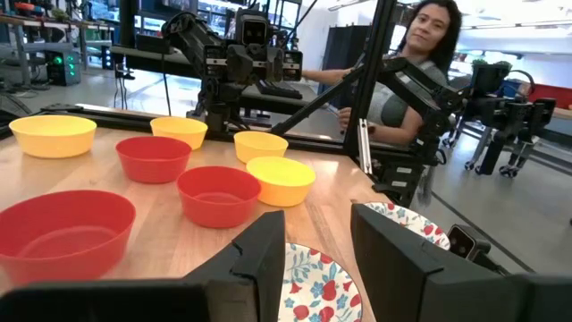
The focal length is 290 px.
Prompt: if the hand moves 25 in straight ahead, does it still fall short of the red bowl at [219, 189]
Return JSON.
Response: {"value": false}

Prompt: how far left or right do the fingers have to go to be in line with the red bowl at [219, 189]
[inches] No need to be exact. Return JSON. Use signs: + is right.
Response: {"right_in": -5}

